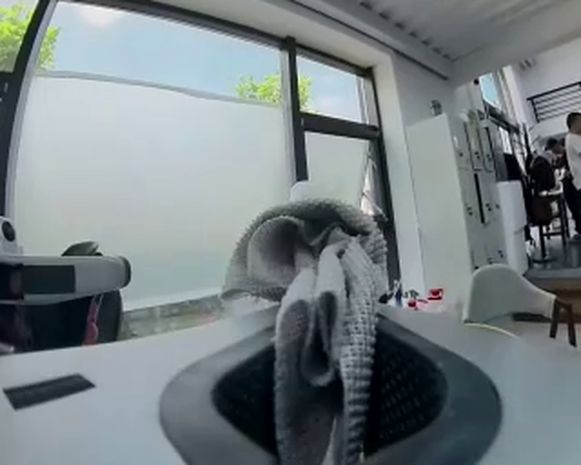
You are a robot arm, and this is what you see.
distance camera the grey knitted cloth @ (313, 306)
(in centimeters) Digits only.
8.7
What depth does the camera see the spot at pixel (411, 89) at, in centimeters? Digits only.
214.4
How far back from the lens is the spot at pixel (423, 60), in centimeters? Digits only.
219.8
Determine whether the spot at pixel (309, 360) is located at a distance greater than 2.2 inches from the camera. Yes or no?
Yes
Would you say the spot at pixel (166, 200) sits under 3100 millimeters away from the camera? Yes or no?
Yes
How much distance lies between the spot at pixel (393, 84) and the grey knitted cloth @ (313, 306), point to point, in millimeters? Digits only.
2506
